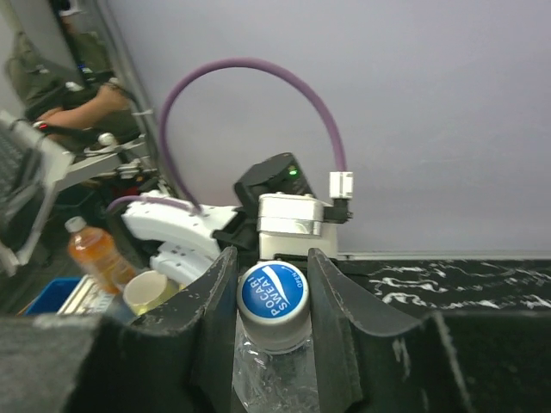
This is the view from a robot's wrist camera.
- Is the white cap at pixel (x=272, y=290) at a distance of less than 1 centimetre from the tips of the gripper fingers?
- No.
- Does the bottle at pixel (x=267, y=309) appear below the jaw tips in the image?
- Yes.
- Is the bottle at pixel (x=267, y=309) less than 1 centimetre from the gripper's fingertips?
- No.
